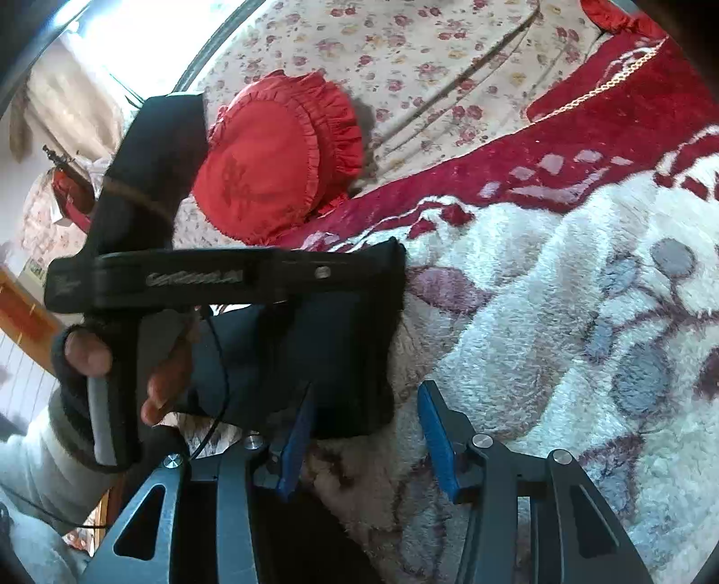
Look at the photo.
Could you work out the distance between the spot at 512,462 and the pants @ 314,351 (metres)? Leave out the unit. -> 0.116
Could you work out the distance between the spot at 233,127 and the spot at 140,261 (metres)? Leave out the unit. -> 0.461
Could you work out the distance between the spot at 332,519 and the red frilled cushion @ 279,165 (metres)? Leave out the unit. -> 0.481
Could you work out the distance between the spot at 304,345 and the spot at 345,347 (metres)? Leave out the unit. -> 0.032
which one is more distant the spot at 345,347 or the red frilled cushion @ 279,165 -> red frilled cushion @ 279,165
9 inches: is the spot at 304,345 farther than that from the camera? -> no
